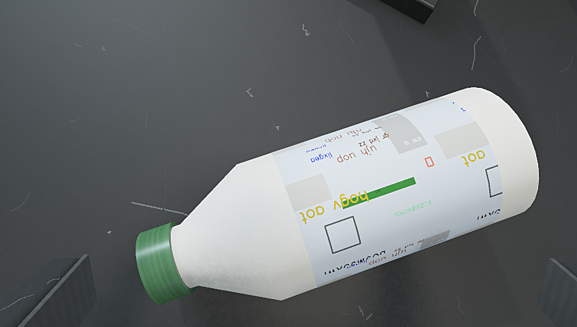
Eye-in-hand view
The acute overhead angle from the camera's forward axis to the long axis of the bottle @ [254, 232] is 66°.
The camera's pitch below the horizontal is 79°.
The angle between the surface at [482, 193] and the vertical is 61°.
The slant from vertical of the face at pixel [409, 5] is 0°.
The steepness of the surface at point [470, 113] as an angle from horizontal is 31°.
